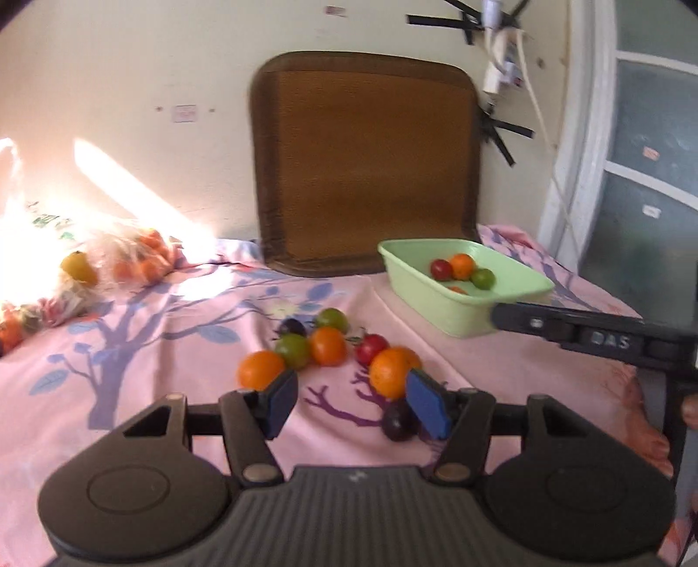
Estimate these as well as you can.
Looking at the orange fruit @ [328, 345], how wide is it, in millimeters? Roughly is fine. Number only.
29
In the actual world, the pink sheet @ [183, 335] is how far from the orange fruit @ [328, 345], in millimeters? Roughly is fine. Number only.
138
